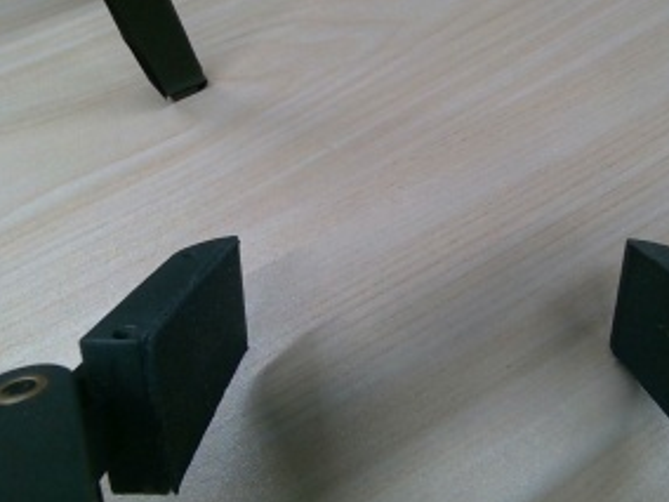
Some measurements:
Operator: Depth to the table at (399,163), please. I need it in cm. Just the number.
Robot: 19
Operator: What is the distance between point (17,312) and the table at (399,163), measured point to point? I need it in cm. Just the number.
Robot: 14
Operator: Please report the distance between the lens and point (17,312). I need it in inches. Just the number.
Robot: 7
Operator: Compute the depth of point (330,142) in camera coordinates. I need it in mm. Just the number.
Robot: 197
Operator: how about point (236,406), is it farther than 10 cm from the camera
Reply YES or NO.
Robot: YES.
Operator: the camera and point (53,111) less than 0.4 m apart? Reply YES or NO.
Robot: YES.
